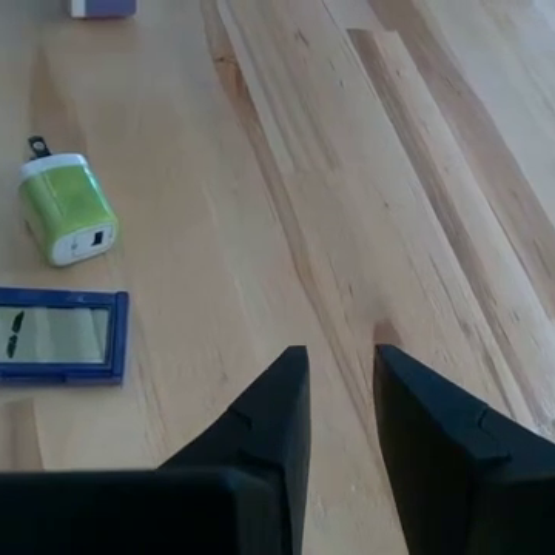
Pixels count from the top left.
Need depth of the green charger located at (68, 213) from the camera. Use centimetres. 19.1 centimetres
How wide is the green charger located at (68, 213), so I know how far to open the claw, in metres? 0.030 metres
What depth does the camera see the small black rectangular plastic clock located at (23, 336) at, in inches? 7.2 inches
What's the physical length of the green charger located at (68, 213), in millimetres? 54 millimetres
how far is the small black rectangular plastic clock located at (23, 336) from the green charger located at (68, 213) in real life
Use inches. 1.9 inches
